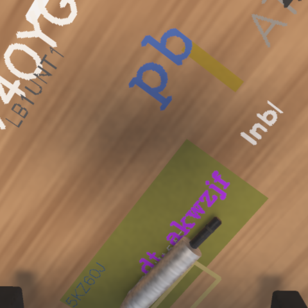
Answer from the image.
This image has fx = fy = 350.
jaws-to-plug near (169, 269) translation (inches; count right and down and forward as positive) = (+0.3, -0.3, +0.3)
